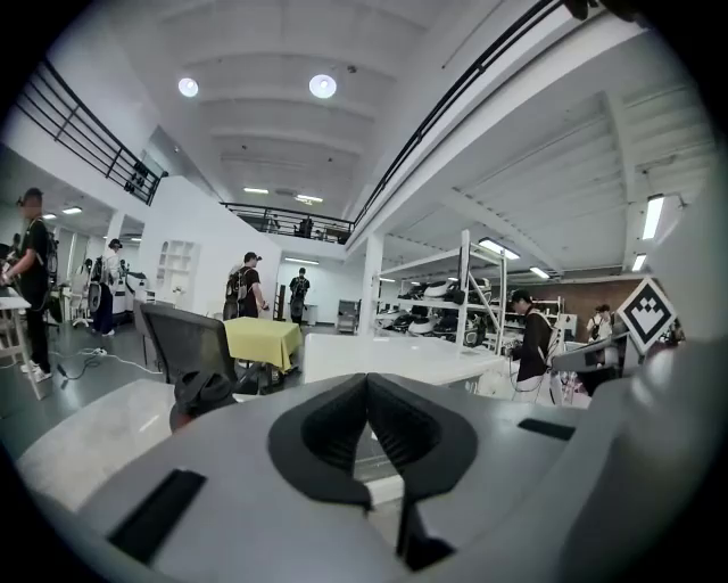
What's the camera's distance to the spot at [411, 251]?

437.7 centimetres

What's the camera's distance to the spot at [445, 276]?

224.8 centimetres

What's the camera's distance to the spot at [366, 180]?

460.2 centimetres

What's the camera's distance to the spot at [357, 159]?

480.4 centimetres

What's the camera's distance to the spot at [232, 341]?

119.9 centimetres

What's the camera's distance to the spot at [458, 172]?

131.0 centimetres

